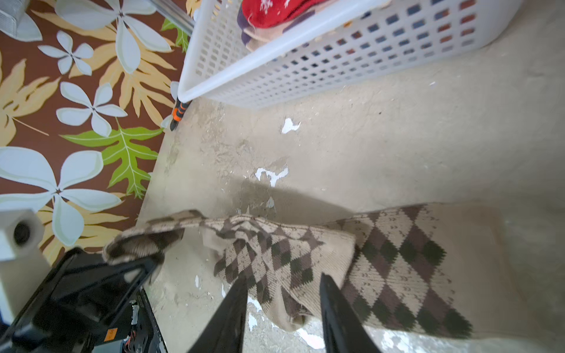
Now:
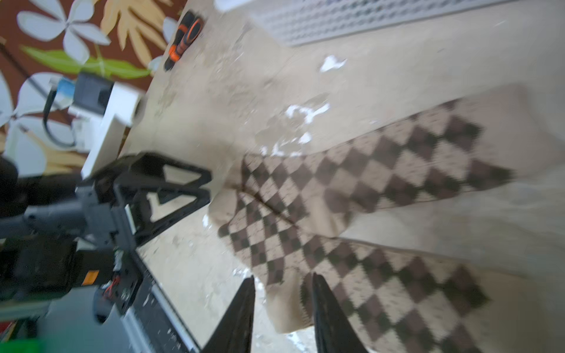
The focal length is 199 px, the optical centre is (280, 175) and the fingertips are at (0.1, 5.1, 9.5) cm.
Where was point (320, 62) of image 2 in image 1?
[281, 124]
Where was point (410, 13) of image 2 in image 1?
[352, 78]
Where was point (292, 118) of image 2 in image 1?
[260, 181]
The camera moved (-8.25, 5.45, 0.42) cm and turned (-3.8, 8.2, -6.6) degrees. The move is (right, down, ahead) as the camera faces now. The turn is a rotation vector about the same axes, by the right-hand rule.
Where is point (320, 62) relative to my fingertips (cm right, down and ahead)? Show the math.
Match in image 1: (281, 124)
Lens distortion: small
Corrected for the turn = (281, 124) rotated by (3.8, -8.2, 6.6) degrees = (259, 108)
Parallax in x = 259 - 320 = -61 px
Pixels from centre = 259 - 280 = -21 px
Depth = (focal length × move right - pixels from centre × move ahead) / parallax = (199 × (-8.25) - (-21) × 0.42) / (-61) = (-1641.75 - (-8.82)) / (-61) = -1632.93 / (-61) = 26.8 cm
Right of the camera ≈ 5.3 cm
Down from the camera ≈ -14.4 cm
From the fingertips = (right, down, depth) - fingertips = (5.3, -14.4, 26.8) - (0.1, 5.1, 9.5) = (5.2, -19.5, 17.3) cm
Between the fingers? no
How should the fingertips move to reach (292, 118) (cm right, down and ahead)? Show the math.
Match in image 1: (260, 181)
Lens distortion: small
Corrected for the turn = (260, 181) rotated by (3.8, -8.2, 6.6) degrees = (231, 164)
Parallax in x = 231 - 292 = -61 px
Pixels from centre = 231 - 280 = -49 px
Depth = (focal length × move right - pixels from centre × move ahead) / parallax = (199 × (-8.25) - (-49) × 0.42) / (-61) = (-1641.75 - (-20.58)) / (-61) = -1621.17 / (-61) = 26.6 cm
Right of the camera ≈ 1.5 cm
Down from the camera ≈ -7.2 cm
From the fingertips = (right, down, depth) - fingertips = (1.5, -7.2, 26.6) - (0.1, 5.1, 9.5) = (1.4, -12.3, 17.1) cm
Between the fingers? no
